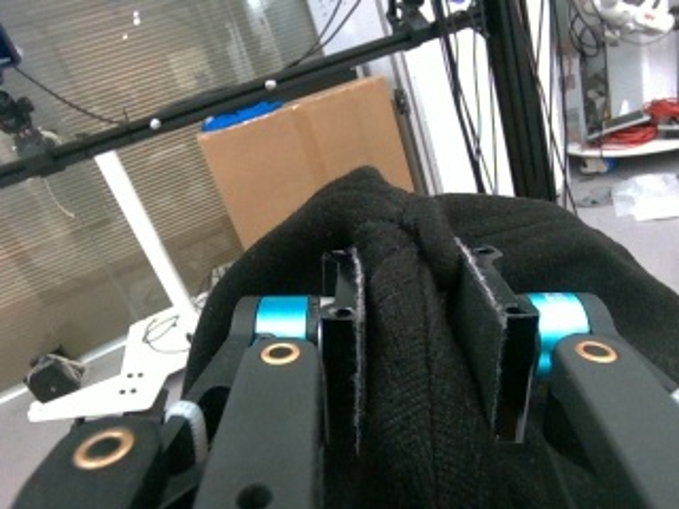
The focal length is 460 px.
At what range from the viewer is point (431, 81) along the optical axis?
5.543 ft

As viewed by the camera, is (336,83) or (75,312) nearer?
(336,83)

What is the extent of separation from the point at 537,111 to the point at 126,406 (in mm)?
1133

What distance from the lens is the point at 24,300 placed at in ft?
7.673

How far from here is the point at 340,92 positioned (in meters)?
1.648

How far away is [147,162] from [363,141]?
1109 mm

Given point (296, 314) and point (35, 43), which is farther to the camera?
point (35, 43)

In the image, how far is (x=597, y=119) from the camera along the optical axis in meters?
2.548

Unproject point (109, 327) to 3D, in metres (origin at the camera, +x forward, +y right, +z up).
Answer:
(2.475, -1.207, -0.385)

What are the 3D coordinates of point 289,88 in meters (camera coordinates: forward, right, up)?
(1.015, -0.108, 0.365)

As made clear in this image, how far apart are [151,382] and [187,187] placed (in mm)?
2067

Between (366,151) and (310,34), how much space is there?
88.7 cm

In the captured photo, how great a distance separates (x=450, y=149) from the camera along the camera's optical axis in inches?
70.31

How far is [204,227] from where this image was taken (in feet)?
7.750

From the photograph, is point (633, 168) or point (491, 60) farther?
point (633, 168)

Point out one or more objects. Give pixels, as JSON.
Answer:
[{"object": "black cloth", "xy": [410, 244]}]

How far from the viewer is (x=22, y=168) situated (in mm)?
861

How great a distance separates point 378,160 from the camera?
1742 millimetres
